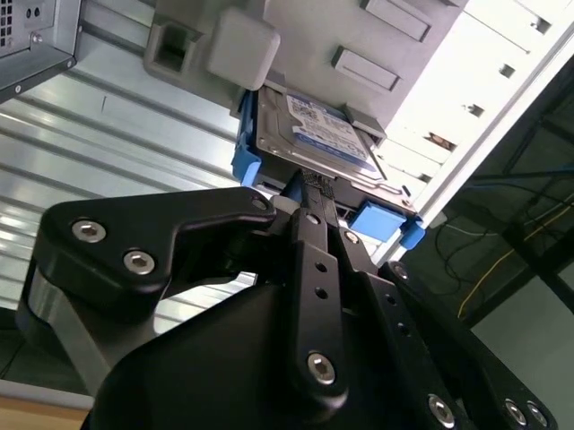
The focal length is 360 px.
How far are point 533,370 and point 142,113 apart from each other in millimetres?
1848

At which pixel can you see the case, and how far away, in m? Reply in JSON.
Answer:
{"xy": [27, 36], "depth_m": 0.239}

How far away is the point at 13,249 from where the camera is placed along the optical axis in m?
0.402

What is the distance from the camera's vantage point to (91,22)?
0.277 m

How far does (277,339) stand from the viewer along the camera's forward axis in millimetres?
75

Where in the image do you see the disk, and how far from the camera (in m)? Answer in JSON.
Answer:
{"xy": [327, 135], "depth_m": 0.240}

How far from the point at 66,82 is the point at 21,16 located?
81 mm

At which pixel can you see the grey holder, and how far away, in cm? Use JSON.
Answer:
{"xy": [251, 46], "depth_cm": 15.9}

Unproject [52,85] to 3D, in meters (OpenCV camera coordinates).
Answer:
(-0.200, -0.110, 0.302)

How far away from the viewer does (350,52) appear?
0.929ft

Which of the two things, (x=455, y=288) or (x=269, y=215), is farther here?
(x=455, y=288)

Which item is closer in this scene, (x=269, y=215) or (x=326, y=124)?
(x=269, y=215)

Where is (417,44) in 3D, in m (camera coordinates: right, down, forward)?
(0.108, -0.139, 0.290)

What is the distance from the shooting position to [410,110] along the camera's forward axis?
1.091ft

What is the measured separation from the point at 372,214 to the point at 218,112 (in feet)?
0.620

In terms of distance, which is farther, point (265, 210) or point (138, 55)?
point (138, 55)

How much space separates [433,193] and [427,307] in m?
0.313

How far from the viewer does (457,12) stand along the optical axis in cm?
27.9

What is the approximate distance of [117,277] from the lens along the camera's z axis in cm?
6.5

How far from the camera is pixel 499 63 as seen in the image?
311mm
